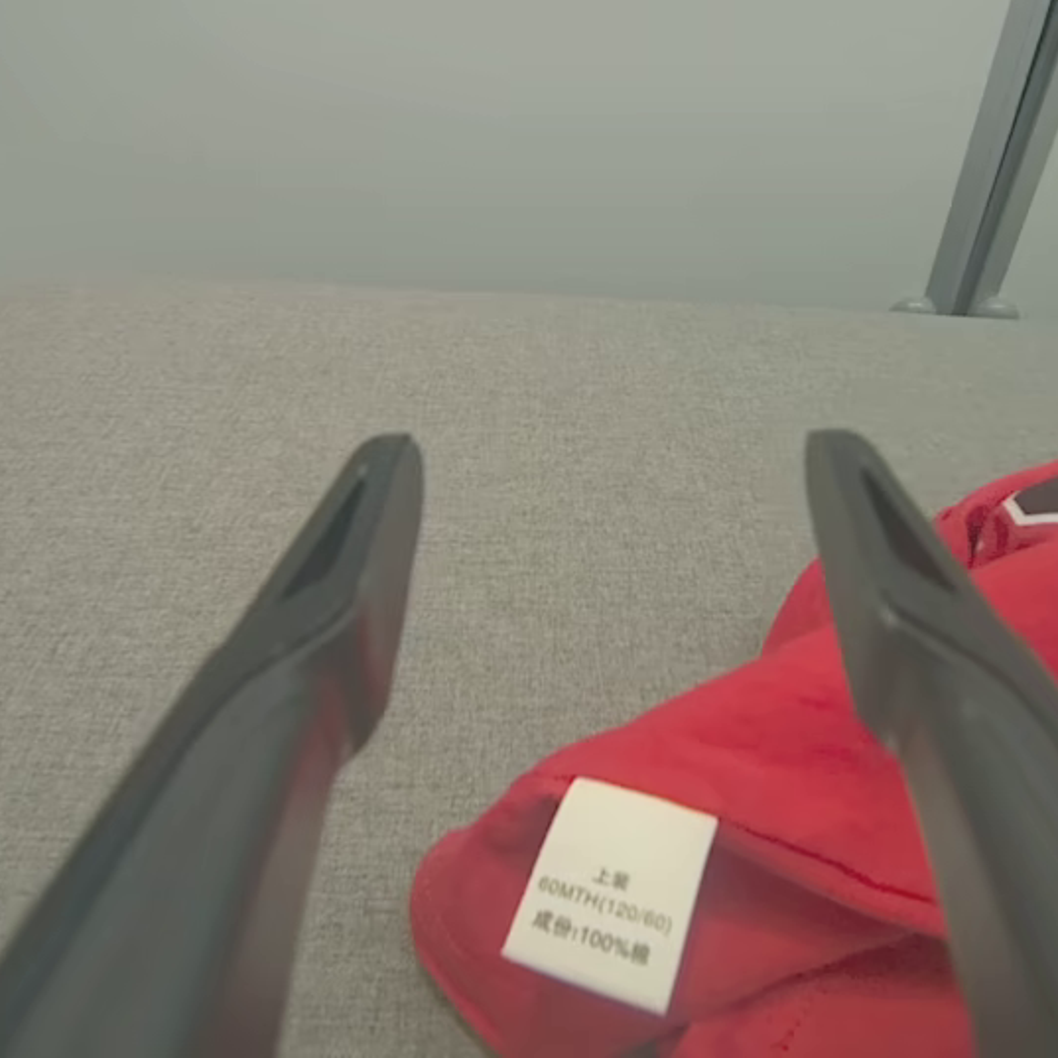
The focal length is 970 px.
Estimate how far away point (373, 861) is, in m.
0.212
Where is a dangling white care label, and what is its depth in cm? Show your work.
Location: (605, 907)
Opposite edges: (534, 865), (689, 916)
Apparent size = √((689 - 534)² + (916 - 865)²) = 163 px
True size ≈ 2.6 cm
Distance = focal length × true size / apparent size = 970 × 2.6 / 163 = 15.5 cm
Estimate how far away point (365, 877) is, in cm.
20.9
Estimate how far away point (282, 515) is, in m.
0.302
